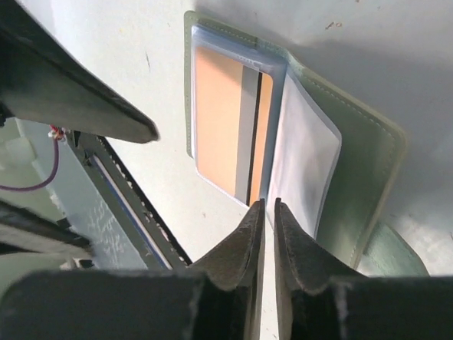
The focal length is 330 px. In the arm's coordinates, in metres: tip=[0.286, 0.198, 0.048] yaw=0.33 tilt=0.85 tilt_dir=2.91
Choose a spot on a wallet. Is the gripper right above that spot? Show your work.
Wallet: at (289, 142)
Where the gripper would land: (306, 186)
Error right in the image ≈ -0.015 m
Error up in the image ≈ 0.019 m
Image right, in the arm's axes = (cos(yaw), sin(yaw)) = (cos(0.33), sin(0.33)) = (0.946, 0.324)
Image up, in the arm's axes = (-sin(yaw), cos(yaw)) = (-0.324, 0.946)
Move = error right × image right + error up × image up = -0.015 × (0.946, 0.324) + 0.019 × (-0.324, 0.946) = (-0.020, 0.013) m
Target = tip + move = (0.286, 0.198) + (-0.020, 0.013) = (0.266, 0.211) m
Length of the move = √((-0.020)² + 0.013²) = 0.024 m
Lined up (within 0.02 m)? 0.024 ≥ 0.02, so no
